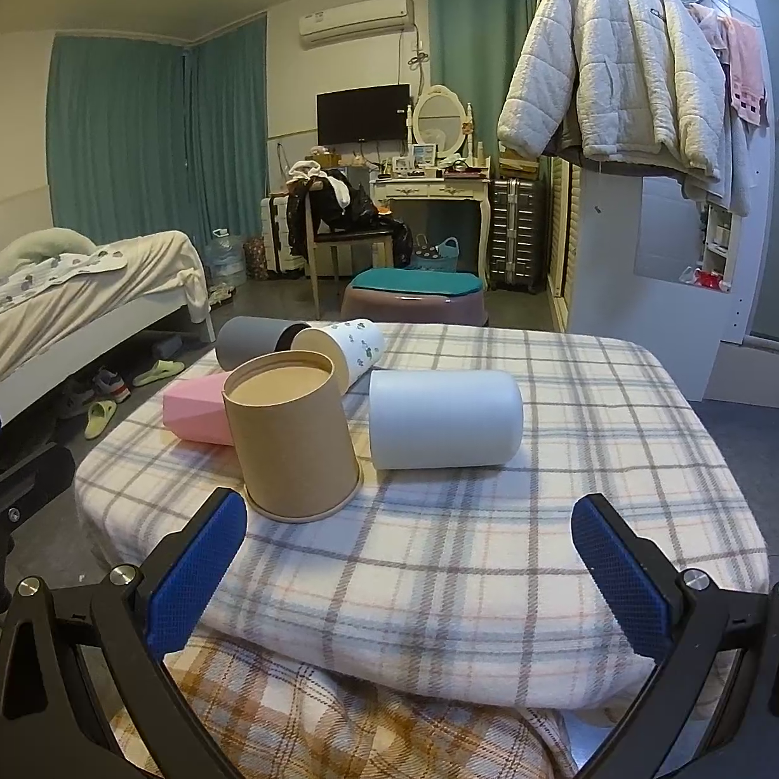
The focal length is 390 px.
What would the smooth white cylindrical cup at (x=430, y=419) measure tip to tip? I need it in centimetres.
It's about 10.1 centimetres long.
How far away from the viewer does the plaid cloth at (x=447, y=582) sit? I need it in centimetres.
Somewhere near 19.8 centimetres.
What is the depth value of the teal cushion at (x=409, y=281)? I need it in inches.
Estimated at 35.7 inches.
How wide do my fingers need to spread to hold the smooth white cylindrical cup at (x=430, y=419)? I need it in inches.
That'd be about 2.6 inches.
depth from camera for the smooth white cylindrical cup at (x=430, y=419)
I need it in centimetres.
I'd estimate 25.0 centimetres.
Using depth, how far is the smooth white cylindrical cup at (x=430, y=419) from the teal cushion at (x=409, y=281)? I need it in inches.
I get 27.8 inches.
